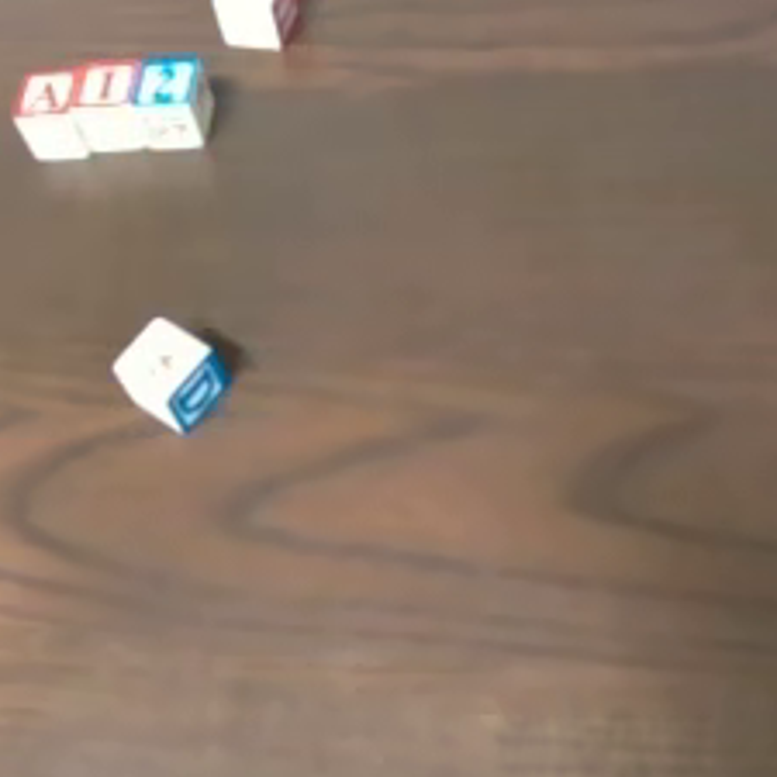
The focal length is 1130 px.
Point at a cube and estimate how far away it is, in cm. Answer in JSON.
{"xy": [170, 367], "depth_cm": 45.3}
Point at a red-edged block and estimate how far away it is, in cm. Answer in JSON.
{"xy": [46, 101], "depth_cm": 54.0}
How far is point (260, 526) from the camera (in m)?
0.445
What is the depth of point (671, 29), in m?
0.513
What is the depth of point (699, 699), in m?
0.376
